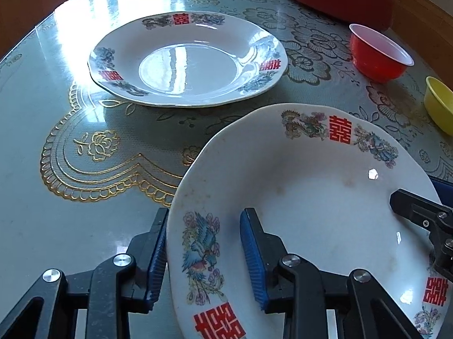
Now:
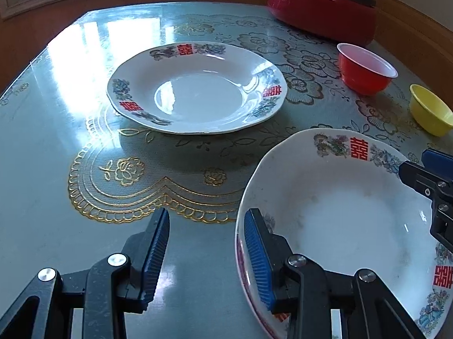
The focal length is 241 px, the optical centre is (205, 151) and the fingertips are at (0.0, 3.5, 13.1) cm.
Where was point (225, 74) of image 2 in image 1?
[220, 45]
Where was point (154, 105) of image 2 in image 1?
[137, 75]
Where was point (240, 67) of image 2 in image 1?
[238, 38]
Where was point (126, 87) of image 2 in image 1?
[110, 55]
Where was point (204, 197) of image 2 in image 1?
[178, 178]
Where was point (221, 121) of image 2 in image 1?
[209, 94]
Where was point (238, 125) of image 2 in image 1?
[226, 99]
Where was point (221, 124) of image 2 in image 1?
[208, 97]
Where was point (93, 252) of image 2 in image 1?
[58, 233]
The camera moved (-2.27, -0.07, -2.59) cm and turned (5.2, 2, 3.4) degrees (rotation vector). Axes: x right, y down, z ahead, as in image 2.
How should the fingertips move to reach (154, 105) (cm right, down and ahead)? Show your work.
Same point in image 1: (137, 75)
Lens distortion: too large to triangulate
Estimated depth ≈ 26.2 cm
Right of the camera ≈ -5.8 cm
Down from the camera ≈ -5.1 cm
Offset = (right, down, depth) - fingertips = (-5.8, -5.1, 26.2) - (0.0, 3.5, 13.1) = (-5.8, -8.6, 13.1) cm
Would closing now pinch that exact spot? no
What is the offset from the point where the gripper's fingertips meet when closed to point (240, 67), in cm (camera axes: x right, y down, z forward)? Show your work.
Same point in image 1: (238, 38)
Lens distortion: noticeable, but triangulation still works here
Without the rotation = (238, 38) rotated by (-5.2, -2, -3.4) degrees = (223, 63)
Disparity in x = 223 - 240 = -17 px
Pixels from centre = 223 - 205 = 18 px
Depth = (focal length × move right - pixels from centre × move ahead) / disparity = (241 × (-2.27) - 18 × (-2.59)) / (-17) = (-547.07 - (-46.62)) / (-17) = -500.45 / (-17) = 29.4 cm
Right of the camera ≈ 4.5 cm
Down from the camera ≈ -10.8 cm
Offset = (right, down, depth) - fingertips = (4.5, -10.8, 29.4) - (0.0, 3.5, 13.1) = (4.5, -14.3, 16.3) cm
Would closing now pinch that exact spot? no
